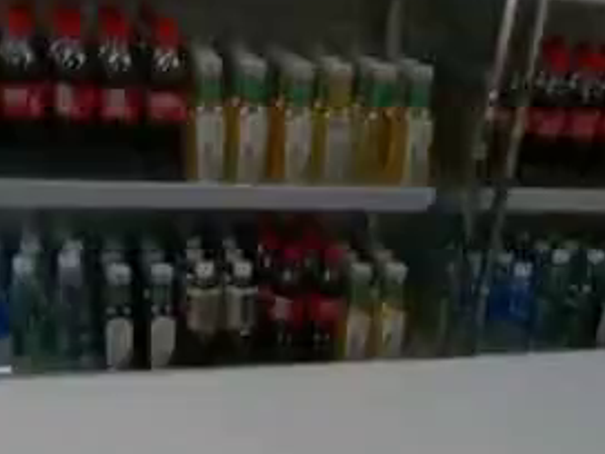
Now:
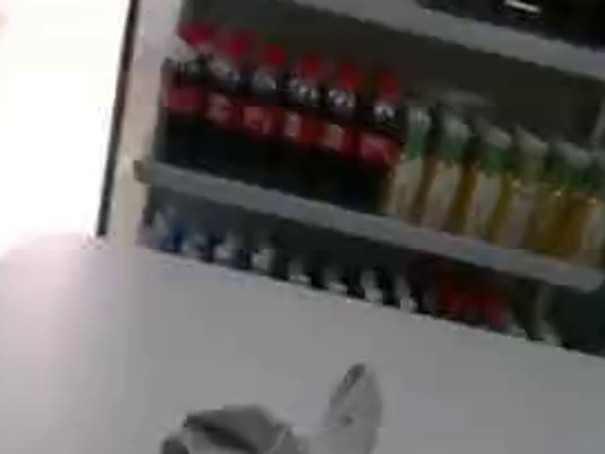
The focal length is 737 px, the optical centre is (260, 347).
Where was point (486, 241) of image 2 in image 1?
[309, 183]
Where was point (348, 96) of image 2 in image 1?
[120, 51]
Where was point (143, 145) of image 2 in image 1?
out of view
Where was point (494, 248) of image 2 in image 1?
[319, 188]
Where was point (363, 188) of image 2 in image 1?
[164, 154]
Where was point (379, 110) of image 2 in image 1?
[161, 61]
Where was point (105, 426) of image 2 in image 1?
out of view
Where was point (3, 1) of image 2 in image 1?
out of view
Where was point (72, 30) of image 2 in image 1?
out of view
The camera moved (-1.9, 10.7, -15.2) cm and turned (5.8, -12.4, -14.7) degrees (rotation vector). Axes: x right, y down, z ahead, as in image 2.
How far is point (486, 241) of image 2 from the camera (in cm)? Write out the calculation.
Match in image 1: (309, 183)
Lens distortion: small
Corrected for the turn = (309, 183) rotated by (-5.8, 12.4, 14.7) degrees = (503, 293)
Shift in y = 293 - 241 = 52 px
Pixels from centre = 293 - 347 = -54 px
Depth = (focal length * move down - pixels from centre * move ahead) / shift = (737 * 10.7 - (-54) * (-15.2)) / 52 = (7885.9 - 820.8) / 52 = 7065.1 / 52 = 135.9 cm
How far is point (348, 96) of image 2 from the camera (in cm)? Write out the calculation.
Match in image 1: (120, 51)
Lens distortion: small
Corrected for the turn = (120, 51) rotated by (-5.8, 12.4, 14.7) degrees = (348, 131)
Shift in y = 131 - 96 = 35 px
Pixels from centre = 131 - 347 = -216 px
Depth = (focal length * move down - pixels from centre * move ahead) / shift = (737 * 10.7 - (-216) * (-15.2)) / 35 = (7885.9 - 3283.2) / 35 = 4602.7 / 35 = 131.5 cm
